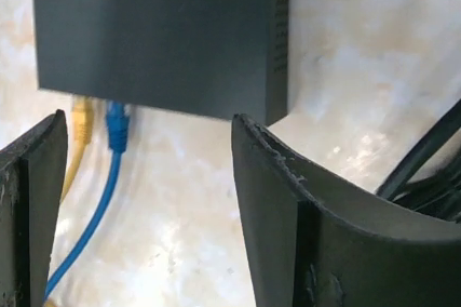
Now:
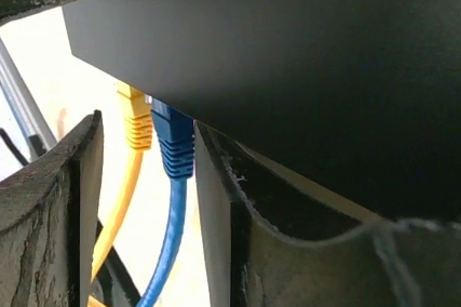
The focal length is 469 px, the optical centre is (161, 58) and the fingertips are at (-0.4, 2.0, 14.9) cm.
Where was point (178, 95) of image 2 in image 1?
[140, 97]
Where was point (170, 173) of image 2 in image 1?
[114, 151]
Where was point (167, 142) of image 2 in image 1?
[117, 131]
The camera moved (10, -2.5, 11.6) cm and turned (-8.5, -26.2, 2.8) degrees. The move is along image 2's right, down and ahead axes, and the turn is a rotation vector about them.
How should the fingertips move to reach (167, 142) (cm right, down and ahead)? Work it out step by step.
In image 1: (117, 131)
Lens distortion: small
Without the rotation = (117, 131) rotated by (8.5, 26.2, -2.8) degrees = (341, 59)
Disparity in x = 341 - 167 = 174 px
Pixels from centre = 341 - 161 = 180 px
Depth = (focal length * move right - pixels from centre * move ahead) / disparity = (469 * 10 - 180 * 11.6) / 174 = (4690 - 2088) / 174 = 2602 / 174 = 15.0 cm
Right of the camera = (x - centre x) * depth / focal length = (167 - 161) * 15.0 / 469 = 0.2 cm
Down from the camera = (y - centre y) * depth / focal length = (142 - 58) * 15.0 / 469 = 2.7 cm
Offset = (right, down, depth) - fingertips = (0.2, 2.7, 15.0) - (-0.4, 2.0, 14.9) = (0.6, 0.7, 0.1) cm
Would the fingertips close on that exact spot? yes
